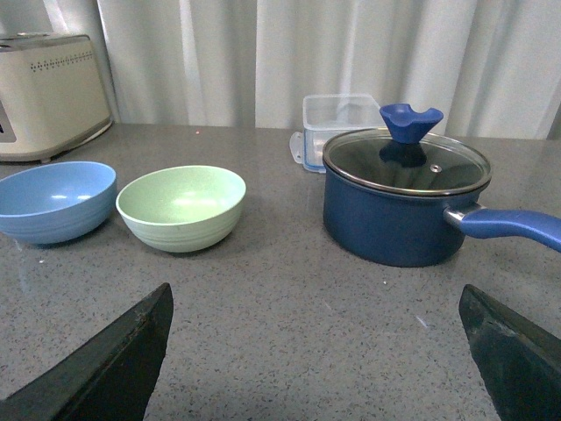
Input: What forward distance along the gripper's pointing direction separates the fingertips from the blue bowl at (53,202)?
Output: Estimated 308 mm.
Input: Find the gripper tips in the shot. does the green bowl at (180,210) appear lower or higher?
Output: In the shot, the green bowl at (180,210) appears higher than the gripper tips.
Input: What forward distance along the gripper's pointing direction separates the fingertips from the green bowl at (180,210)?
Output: Approximately 294 mm.
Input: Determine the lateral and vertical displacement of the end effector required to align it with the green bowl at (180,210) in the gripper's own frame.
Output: Go 131 mm to the left and 138 mm down.
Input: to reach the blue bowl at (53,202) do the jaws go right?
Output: No.
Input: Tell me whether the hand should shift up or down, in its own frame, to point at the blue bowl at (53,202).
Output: In the end effector's frame, pointing straight at the blue bowl at (53,202) requires the gripper to move down.
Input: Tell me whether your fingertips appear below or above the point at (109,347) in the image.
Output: In the image, the fingertips are above the point at (109,347).
